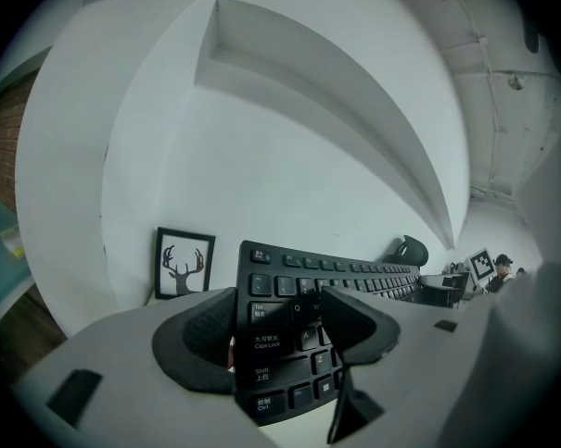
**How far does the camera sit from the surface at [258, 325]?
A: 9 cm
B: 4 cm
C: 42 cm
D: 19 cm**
A

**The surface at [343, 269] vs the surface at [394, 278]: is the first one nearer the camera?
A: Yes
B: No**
A

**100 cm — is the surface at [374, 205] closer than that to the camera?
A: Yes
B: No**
A

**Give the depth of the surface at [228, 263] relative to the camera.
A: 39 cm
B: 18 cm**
A

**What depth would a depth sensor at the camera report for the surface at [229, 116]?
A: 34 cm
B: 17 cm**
A

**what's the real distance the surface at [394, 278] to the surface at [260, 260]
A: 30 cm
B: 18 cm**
B

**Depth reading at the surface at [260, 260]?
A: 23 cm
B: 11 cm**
B

